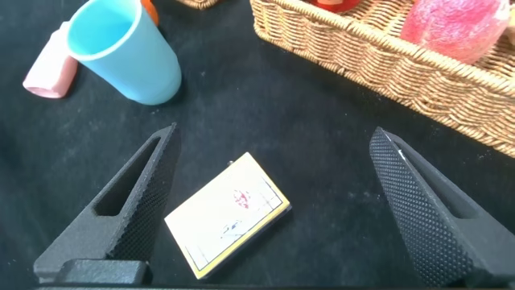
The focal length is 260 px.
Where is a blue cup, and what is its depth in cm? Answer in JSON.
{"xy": [118, 45], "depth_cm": 22.0}
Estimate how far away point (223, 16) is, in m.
0.340
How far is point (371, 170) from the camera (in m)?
0.226
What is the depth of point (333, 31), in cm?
22.7
